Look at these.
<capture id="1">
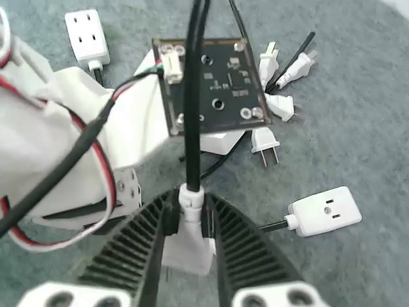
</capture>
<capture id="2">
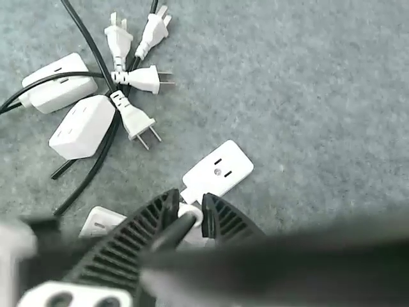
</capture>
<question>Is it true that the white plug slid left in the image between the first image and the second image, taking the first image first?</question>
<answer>yes</answer>
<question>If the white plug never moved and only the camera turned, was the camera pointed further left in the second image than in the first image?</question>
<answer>no</answer>
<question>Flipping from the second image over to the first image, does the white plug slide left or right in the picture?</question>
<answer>right</answer>
